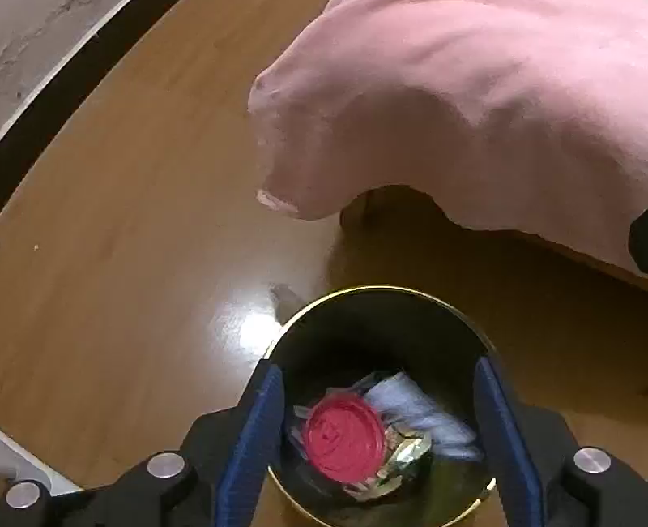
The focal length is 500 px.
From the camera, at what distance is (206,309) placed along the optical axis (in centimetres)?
72.2

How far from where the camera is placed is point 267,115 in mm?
468

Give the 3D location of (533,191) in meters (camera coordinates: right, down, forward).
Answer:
(0.193, -0.066, 0.428)

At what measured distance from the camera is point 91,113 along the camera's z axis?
33.77 inches

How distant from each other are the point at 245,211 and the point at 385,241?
23.1cm

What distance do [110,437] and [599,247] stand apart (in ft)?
2.20

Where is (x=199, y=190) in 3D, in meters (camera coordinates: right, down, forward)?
(-0.208, -0.120, 0.806)

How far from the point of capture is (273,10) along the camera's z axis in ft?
3.33

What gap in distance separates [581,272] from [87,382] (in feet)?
2.68

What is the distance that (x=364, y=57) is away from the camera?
371 millimetres

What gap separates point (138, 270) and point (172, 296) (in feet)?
0.24

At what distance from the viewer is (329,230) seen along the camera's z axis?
790mm

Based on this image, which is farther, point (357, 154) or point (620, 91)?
point (357, 154)

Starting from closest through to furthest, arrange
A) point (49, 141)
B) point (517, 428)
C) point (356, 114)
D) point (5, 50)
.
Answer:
point (517, 428) < point (356, 114) < point (5, 50) < point (49, 141)

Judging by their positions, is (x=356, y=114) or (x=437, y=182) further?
(x=437, y=182)

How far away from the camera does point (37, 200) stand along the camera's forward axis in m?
0.78

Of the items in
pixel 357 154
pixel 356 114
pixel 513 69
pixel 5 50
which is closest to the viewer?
pixel 513 69

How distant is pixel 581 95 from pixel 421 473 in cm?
45.9

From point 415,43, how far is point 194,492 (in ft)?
1.18

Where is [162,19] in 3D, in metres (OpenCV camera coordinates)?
(-0.375, -0.540, 0.982)

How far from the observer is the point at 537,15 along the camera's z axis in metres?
0.39

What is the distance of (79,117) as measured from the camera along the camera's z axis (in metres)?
0.85

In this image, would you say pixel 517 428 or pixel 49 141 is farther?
pixel 49 141
